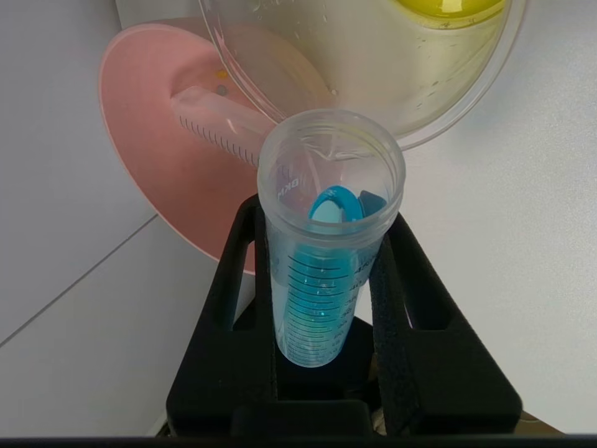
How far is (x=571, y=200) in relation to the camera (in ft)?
0.662

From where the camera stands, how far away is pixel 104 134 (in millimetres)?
316

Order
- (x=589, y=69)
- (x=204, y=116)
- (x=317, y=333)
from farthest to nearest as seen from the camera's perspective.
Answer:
(x=204, y=116)
(x=589, y=69)
(x=317, y=333)

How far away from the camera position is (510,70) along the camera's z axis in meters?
0.180

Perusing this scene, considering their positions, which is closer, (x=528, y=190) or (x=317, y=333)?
(x=317, y=333)

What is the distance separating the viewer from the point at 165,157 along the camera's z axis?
266 millimetres

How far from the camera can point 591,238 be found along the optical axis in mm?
209

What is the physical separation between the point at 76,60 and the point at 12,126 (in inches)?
2.42

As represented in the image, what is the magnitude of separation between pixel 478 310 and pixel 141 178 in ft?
0.810

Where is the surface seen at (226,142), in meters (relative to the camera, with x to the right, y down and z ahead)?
(-0.041, -0.047, 0.228)

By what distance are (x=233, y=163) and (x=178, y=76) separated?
7.0 cm

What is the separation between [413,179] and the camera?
9.61 inches

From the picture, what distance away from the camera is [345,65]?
0.219 m

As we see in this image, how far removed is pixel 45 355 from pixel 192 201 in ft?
0.752

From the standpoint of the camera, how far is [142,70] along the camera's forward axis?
220 mm

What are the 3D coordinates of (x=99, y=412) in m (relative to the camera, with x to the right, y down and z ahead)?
(-0.245, 0.233, 0.483)

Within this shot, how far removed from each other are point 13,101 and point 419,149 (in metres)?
0.249

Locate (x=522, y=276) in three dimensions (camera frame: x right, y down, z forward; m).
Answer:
(0.134, 0.032, 0.246)

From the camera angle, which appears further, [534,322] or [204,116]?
[534,322]

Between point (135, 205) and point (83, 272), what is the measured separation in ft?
0.255

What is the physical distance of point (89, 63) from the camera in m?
0.277

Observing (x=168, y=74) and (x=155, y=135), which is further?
(x=155, y=135)

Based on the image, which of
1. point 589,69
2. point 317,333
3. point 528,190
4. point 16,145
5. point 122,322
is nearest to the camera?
point 317,333
